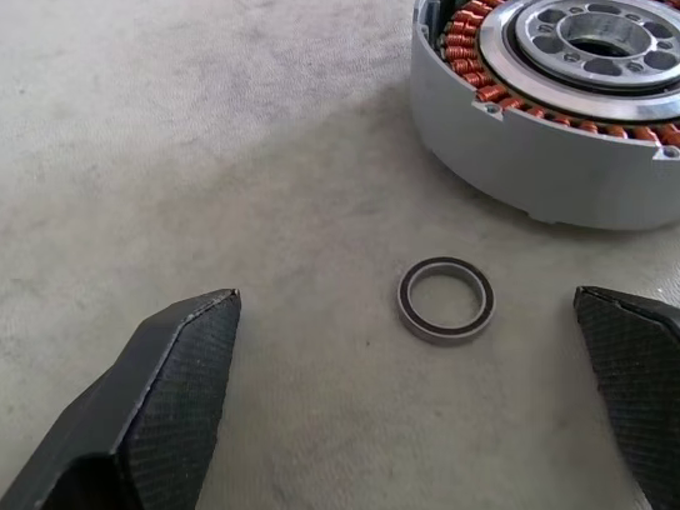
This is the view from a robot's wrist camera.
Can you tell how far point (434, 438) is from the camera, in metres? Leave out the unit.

0.088

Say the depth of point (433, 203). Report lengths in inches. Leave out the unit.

4.9

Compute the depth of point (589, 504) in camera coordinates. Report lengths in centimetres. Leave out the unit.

8.0

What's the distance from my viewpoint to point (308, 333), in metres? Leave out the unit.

0.103

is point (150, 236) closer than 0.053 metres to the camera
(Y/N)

N

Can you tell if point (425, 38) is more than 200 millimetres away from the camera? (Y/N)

N

